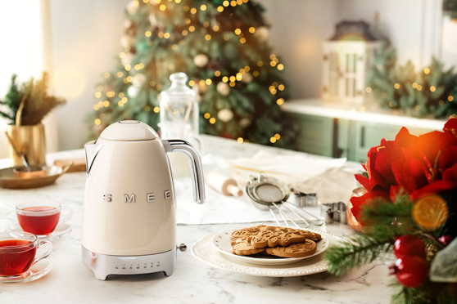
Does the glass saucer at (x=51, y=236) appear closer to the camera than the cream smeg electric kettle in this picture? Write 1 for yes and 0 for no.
0
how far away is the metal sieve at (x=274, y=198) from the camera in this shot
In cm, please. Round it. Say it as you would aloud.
one hundred fifty-two centimetres
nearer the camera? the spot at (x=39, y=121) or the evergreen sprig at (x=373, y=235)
the evergreen sprig at (x=373, y=235)
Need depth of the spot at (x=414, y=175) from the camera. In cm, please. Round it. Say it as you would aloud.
ninety-four centimetres
